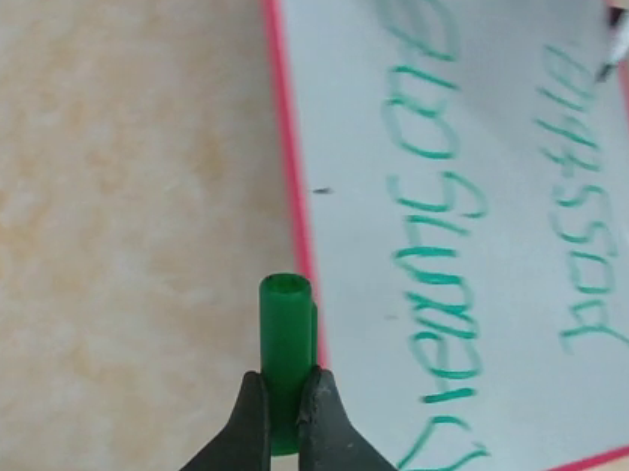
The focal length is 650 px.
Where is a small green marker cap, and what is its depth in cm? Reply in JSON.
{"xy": [288, 309], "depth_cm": 13.3}
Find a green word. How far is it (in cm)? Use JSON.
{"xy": [438, 200], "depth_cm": 31.9}
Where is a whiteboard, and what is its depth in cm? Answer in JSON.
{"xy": [482, 261], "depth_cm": 32.9}
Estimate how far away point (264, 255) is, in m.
0.516
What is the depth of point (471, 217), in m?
0.331
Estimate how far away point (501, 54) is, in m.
0.372
